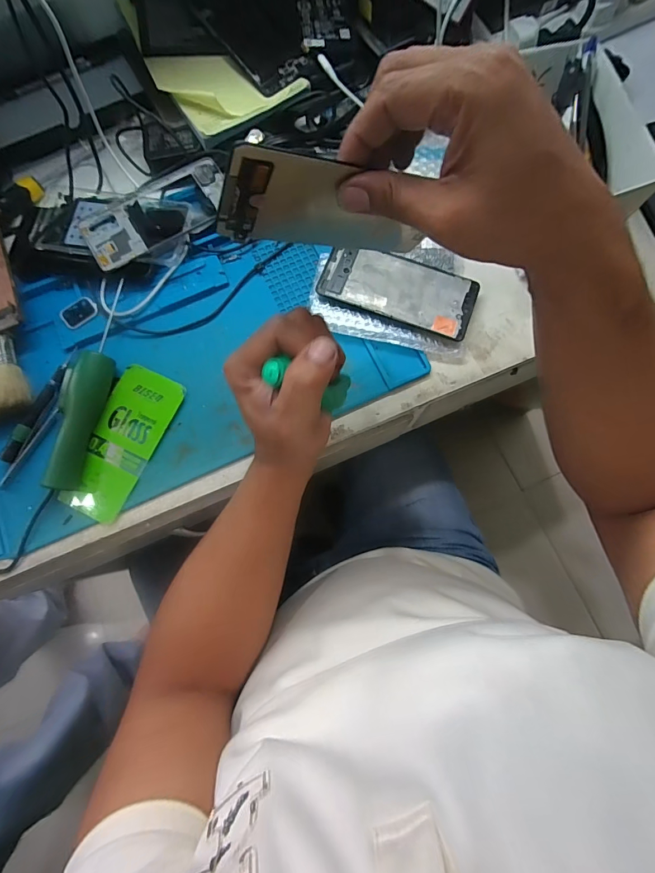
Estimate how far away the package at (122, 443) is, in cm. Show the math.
Edge pixels: (159, 374), (82, 513)
Actual span ≈ 16.0 cm
Span in the image = √((159 − 82)² + (513 − 374)²) = 159 px
Focal length ≈ 380 px
Depth = focal length × actual span / span in the image = 380 × 16.0 / 159 = 38.2 cm
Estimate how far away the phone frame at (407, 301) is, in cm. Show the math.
Edge pixels: (324, 265), (472, 314)
Actual span ≈ 16.4 cm
Span in the image = √((472 − 324)² + (314 − 265)²) = 156 px
Depth = focal length × actual span / span in the image = 380 × 16.4 / 156 = 39.9 cm
